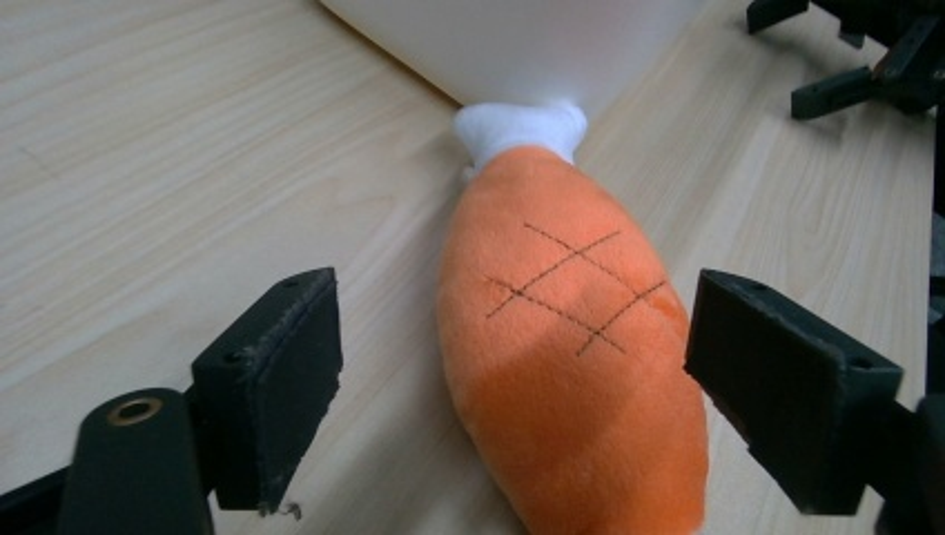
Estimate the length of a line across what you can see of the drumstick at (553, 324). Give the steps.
Physical size ≈ 7.1 cm
Edge pixels: (442, 346), (680, 300)
Apparent size = √((680 - 442)² + (346 - 300)²) = 242 px
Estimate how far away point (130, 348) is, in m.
0.142
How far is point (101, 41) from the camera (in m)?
0.198
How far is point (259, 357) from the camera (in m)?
0.065
